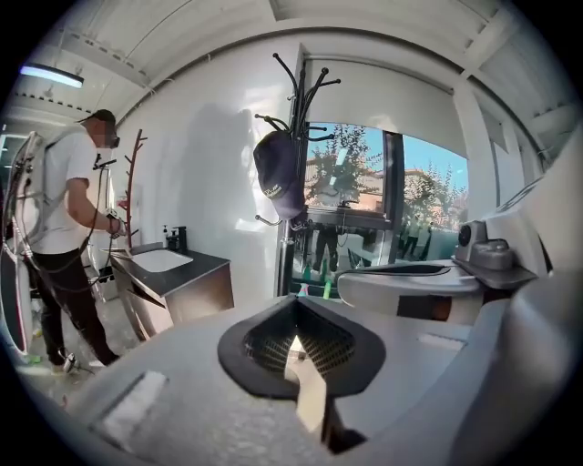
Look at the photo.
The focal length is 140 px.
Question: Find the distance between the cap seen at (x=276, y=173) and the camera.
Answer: Depth: 368 mm.

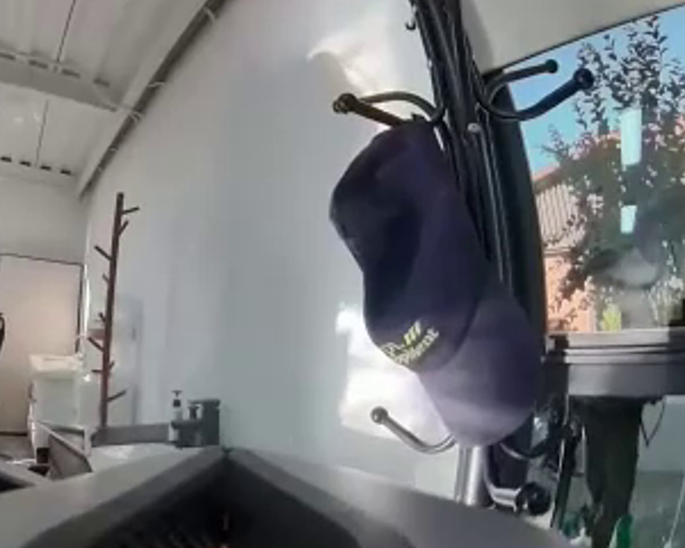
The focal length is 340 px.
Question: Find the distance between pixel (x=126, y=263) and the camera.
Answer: Depth: 1726 mm.

